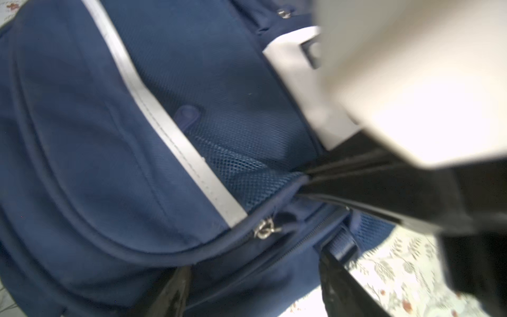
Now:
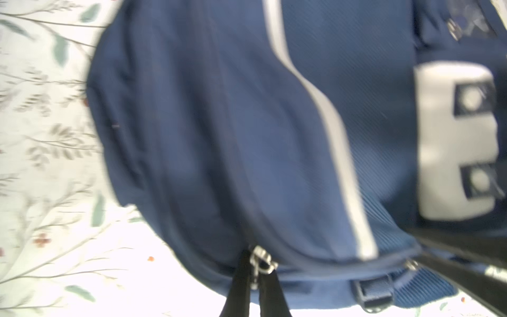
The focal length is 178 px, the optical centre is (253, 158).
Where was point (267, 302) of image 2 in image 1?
on the gripper
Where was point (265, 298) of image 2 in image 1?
on the gripper
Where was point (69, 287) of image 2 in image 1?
out of view
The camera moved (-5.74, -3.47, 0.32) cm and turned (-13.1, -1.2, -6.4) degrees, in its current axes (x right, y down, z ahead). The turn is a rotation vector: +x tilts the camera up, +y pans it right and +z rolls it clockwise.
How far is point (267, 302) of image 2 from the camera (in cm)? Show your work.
Same point in image 1: it moves with the camera, so can't triangulate
Depth by eye ≈ 6.2 cm
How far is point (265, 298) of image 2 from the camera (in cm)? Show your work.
Same point in image 1: it moves with the camera, so can't triangulate
Depth by eye ≈ 6.3 cm
